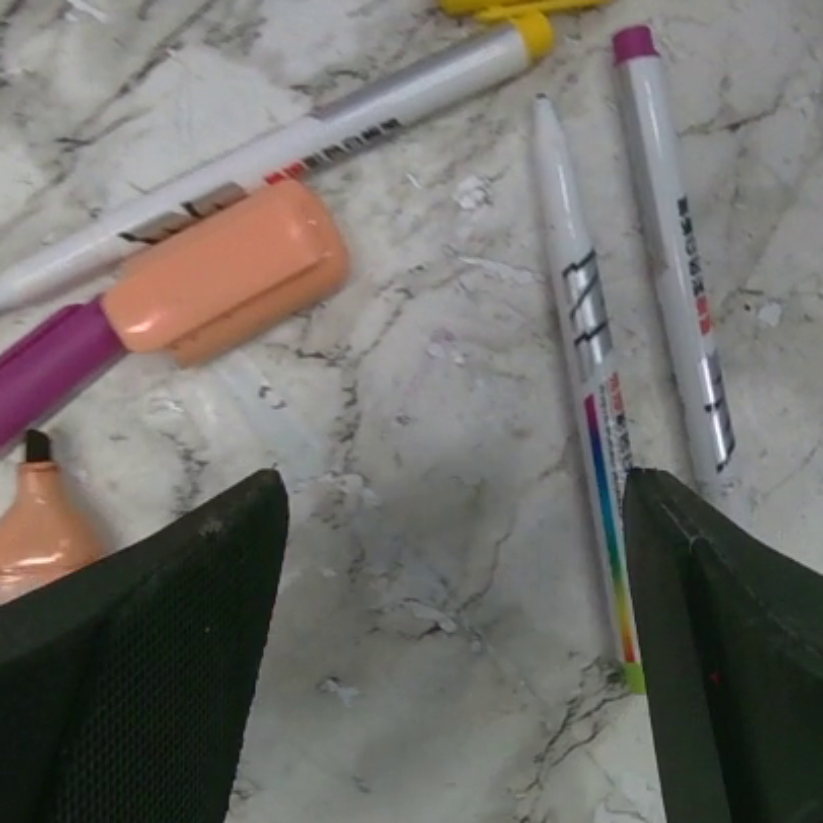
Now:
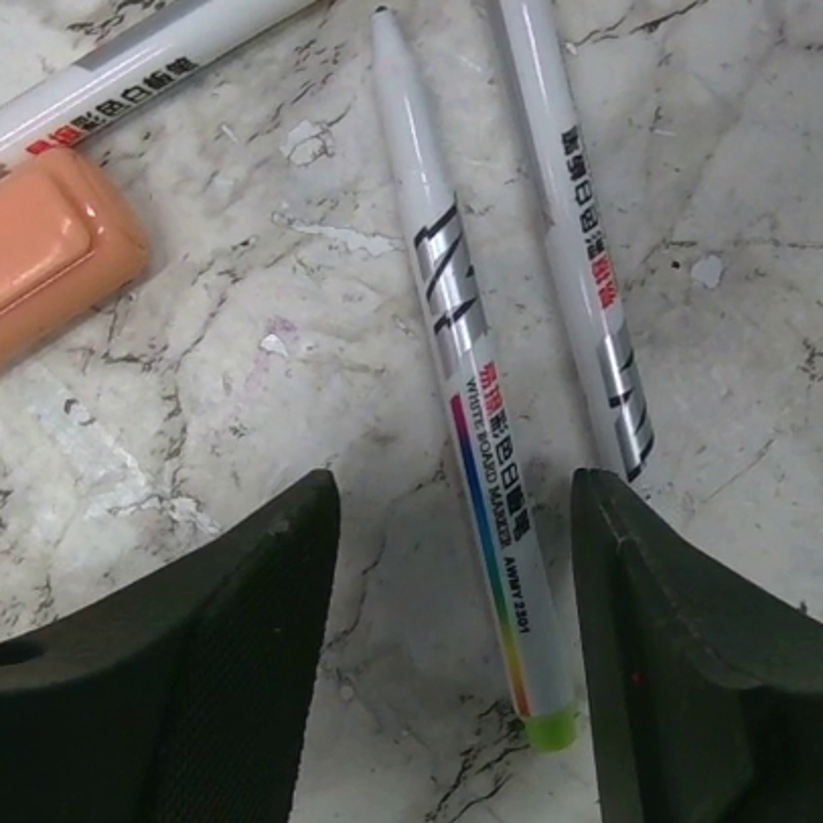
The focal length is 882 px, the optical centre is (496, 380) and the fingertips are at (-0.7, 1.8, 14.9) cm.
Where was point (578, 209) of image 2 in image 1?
[688, 258]
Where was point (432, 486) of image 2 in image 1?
[556, 473]
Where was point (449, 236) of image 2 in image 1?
[589, 272]
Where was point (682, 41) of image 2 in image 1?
[756, 140]
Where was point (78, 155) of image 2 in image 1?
[305, 186]
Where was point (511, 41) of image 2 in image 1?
[642, 128]
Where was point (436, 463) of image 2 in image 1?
[560, 454]
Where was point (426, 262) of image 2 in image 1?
[571, 291]
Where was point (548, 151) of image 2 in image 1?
[666, 212]
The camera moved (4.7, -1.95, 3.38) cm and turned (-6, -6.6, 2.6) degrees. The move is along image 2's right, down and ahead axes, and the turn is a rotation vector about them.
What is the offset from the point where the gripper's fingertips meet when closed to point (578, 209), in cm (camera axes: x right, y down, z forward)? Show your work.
Same point in image 1: (688, 258)
Lens distortion: small
With the camera's turn undone = (688, 258) rotated by (6, 6.6, -2.6) degrees = (795, 145)
Disparity in x = 795 − 578 = 217 px
Pixels from centre = 795 − 496 = 299 px
Depth = (focal length × move right − pixels from centre × move ahead) / disparity = (882 × 4.7 − 299 × 3.38) / 217 = (4145.4 − 1010.62) / 217 = 3134.78 / 217 = 14.4 cm
Right of the camera = (x − centre x) × depth / focal length = (578 − 496) × 14.4 / 882 = 1.3 cm
Down from the camera = (y − centre y) × depth / focal length = (209 − 380) × 14.4 / 882 = -2.8 cm
From the fingertips = (right, down, depth) − fingertips = (1.3, -2.8, 14.4) − (-0.7, 1.8, 14.9) = (2.0, -4.6, -0.5) cm
Between the fingers? no
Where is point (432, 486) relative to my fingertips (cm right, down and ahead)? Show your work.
Same point in image 1: (556, 473)
Lens distortion: small
With the camera's turn undone = (556, 473) rotated by (6, 6.6, -2.6) degrees = (661, 376)
Disparity in x = 661 − 432 = 229 px
Pixels from centre = 661 − 496 = 165 px
Depth = (focal length × move right − pixels from centre × move ahead) / disparity = (882 × 4.7 − 165 × 3.38) / 229 = (4145.4 − 557.7) / 229 = 3587.7 / 229 = 15.7 cm
Right of the camera = (x − centre x) × depth / focal length = (432 − 496) × 15.7 / 882 = -1.1 cm
Down from the camera = (y − centre y) × depth / focal length = (486 − 380) × 15.7 / 882 = 1.9 cm
From the fingertips = (right, down, depth) − fingertips = (-1.1, 1.9, 15.7) − (-0.7, 1.8, 14.9) = (-0.4, 0.1, 0.8) cm
Between the fingers? yes
